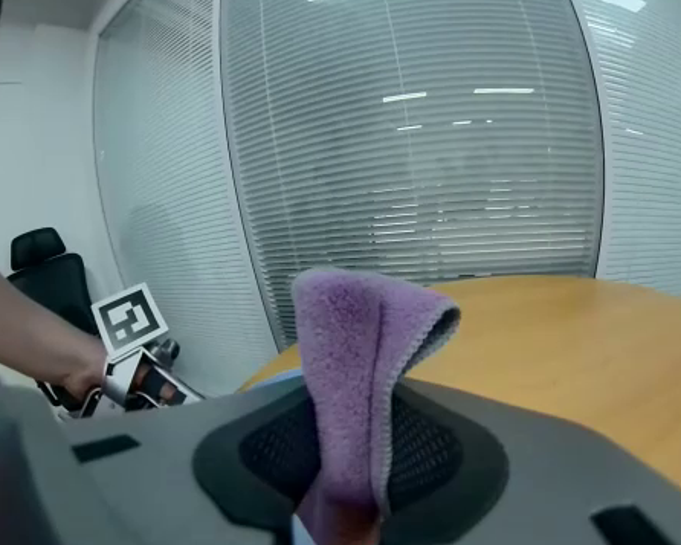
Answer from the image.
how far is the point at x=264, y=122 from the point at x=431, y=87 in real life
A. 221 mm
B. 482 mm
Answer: B
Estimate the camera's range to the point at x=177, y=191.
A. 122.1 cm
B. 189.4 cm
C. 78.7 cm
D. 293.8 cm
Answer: C
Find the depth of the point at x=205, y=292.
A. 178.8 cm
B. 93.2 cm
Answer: B
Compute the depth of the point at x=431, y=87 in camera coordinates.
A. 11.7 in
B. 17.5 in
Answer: B
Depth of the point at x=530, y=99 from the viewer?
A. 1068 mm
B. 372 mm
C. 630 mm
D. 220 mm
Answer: B
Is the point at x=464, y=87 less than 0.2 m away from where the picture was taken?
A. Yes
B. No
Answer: B
